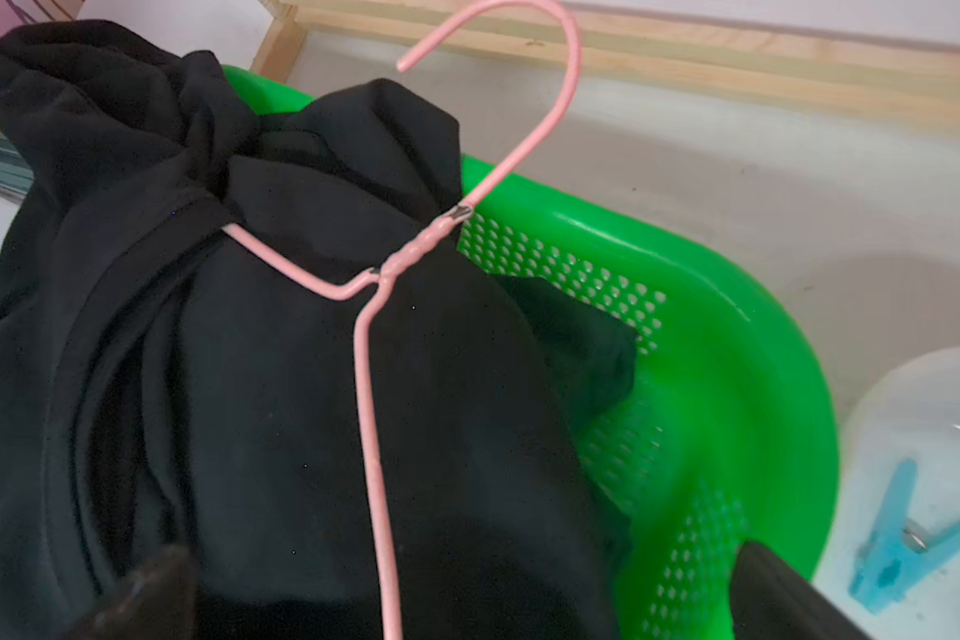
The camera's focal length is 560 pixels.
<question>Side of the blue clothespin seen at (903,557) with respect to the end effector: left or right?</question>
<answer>Right</answer>
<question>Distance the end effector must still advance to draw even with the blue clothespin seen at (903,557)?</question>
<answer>8.8cm</answer>
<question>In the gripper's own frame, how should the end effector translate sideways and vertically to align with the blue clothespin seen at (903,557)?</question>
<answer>Right 17.5cm, down 11.2cm</answer>
